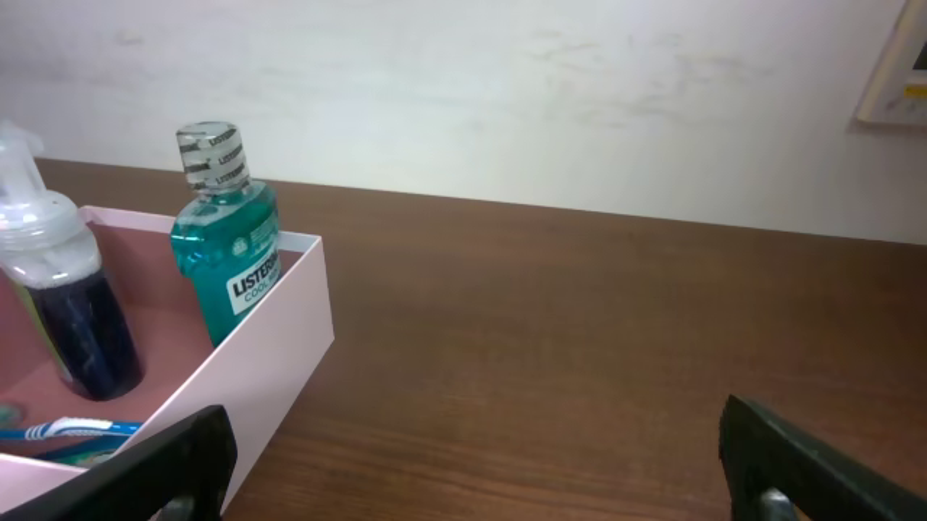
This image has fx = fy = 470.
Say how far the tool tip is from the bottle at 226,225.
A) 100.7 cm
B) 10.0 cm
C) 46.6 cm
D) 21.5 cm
D

